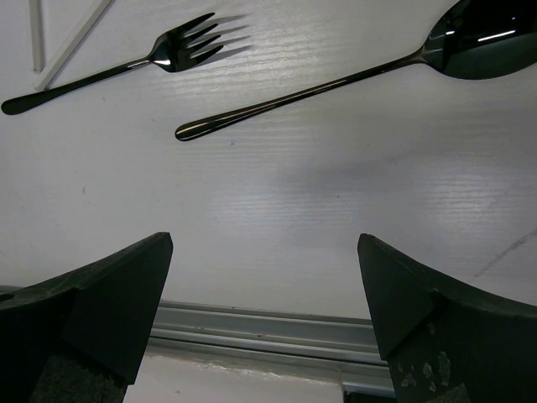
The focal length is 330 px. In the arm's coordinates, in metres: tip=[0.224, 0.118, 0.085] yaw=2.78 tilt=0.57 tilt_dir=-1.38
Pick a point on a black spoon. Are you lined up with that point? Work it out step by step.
Black spoon: pixel (482, 39)
Going straight down, the gripper lands at: (303, 187)
Offset right in the image: about 0.081 m
Offset up in the image: about 0.084 m
Image right, in the arm's axes = (cos(yaw), sin(yaw)) = (cos(2.78), sin(2.78)) = (-0.935, 0.354)
Image up, in the arm's axes = (-sin(yaw), cos(yaw)) = (-0.354, -0.935)
Move = offset right * image right + offset up * image up = 0.081 * (-0.935, 0.354) + 0.084 * (-0.354, -0.935) = (-0.105, -0.050) m
Target = tip + move = (0.224, 0.118) + (-0.105, -0.050) = (0.119, 0.068) m
Distance to move = sqrt((-0.105)^2 + (-0.050)^2) = 0.116 m
Lined up (within 0.02 m)? 0.116 >= 0.02, so no
